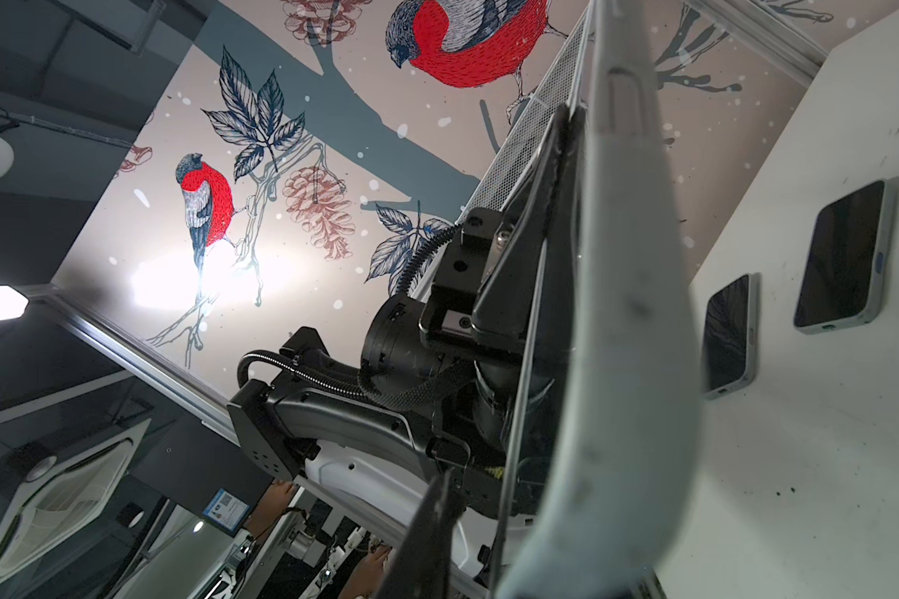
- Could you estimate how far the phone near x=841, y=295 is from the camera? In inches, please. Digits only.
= 14.6
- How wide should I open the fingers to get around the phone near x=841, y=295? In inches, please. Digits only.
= 2.8
